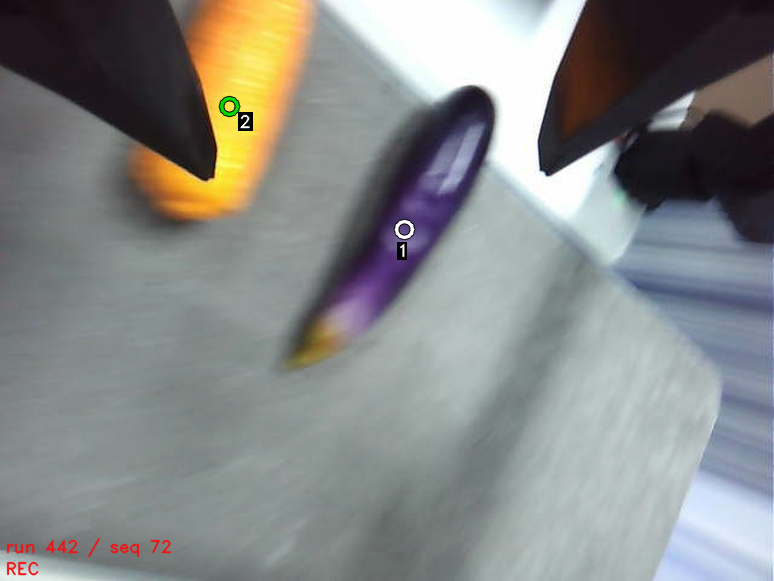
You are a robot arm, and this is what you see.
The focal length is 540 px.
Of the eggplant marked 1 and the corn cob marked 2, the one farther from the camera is the eggplant.
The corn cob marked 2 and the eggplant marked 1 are 5 inches apart.
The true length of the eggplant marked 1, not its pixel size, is 7 inches.
